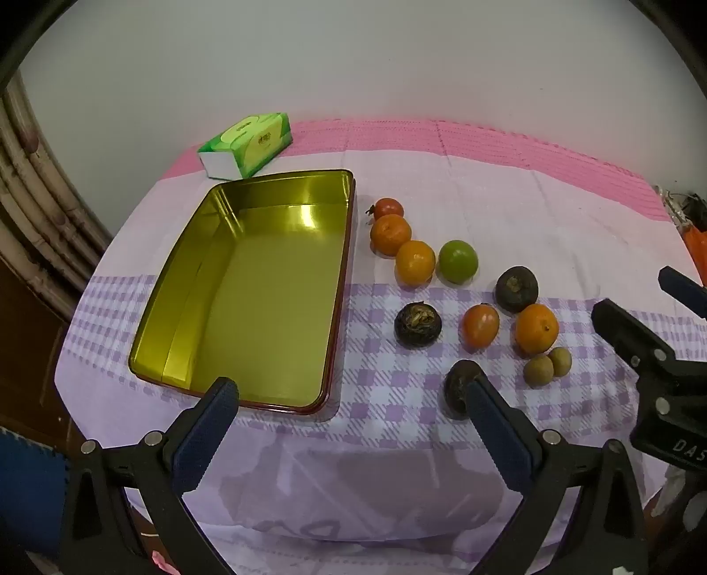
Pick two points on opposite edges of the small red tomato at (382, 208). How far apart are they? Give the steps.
True size ≈ 3.6 cm
Opposite edges: (366, 211), (401, 205)
Apparent size = √((401 − 366)² + (211 − 205)²) = 36 px
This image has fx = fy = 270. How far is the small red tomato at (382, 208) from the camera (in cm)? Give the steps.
Depth = focal length × true size / apparent size = 270 × 3.6 / 36 = 27.0 cm
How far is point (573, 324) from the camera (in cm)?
19.9
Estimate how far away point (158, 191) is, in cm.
40.2
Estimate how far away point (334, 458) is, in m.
0.168
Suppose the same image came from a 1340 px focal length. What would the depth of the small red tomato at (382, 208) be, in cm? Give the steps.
Depth = focal length × true size / apparent size = 1340 × 3.6 / 36 = 134.0 cm
